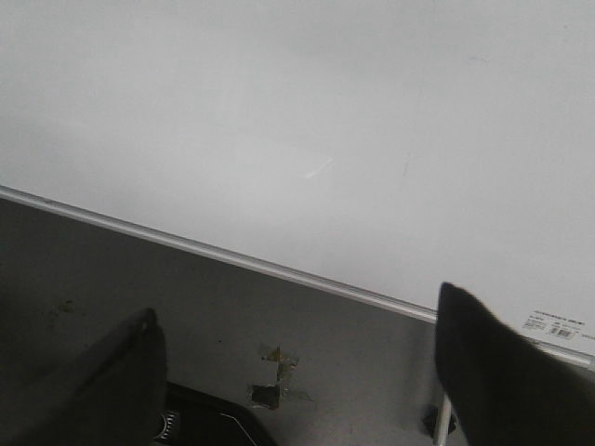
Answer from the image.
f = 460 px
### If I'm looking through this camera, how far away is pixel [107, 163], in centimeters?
approximately 44.5 centimeters

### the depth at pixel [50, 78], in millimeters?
approximately 403 millimeters

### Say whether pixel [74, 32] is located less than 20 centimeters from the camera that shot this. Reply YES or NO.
NO

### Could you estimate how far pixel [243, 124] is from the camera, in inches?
approximately 15.1 inches

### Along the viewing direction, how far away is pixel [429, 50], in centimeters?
approximately 31.5 centimeters

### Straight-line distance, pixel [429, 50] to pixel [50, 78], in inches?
approximately 12.5 inches

